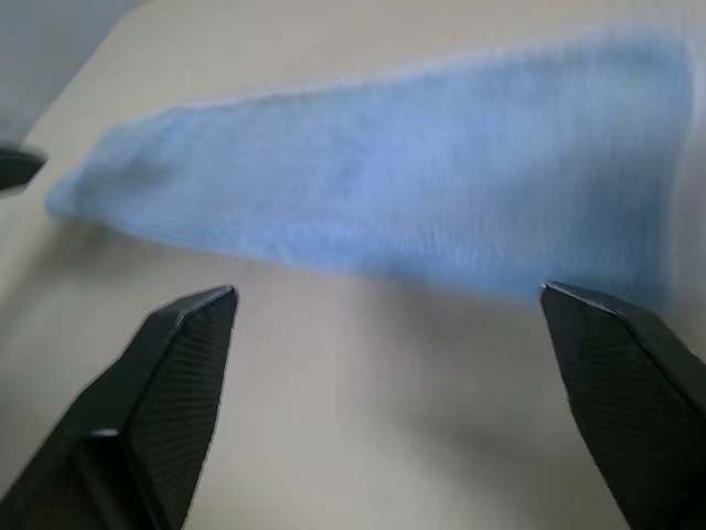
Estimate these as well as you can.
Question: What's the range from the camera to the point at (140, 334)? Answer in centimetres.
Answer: 7.0

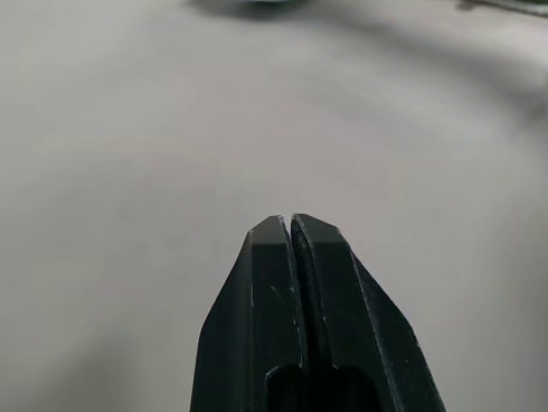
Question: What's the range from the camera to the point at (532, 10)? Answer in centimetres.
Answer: 44.5

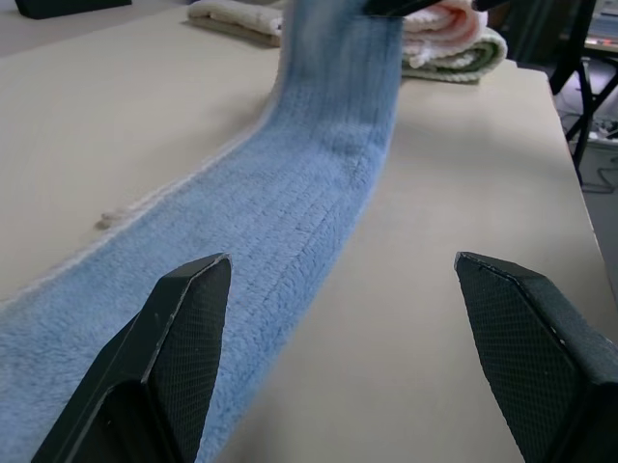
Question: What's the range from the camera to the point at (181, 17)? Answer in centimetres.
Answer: 61.7

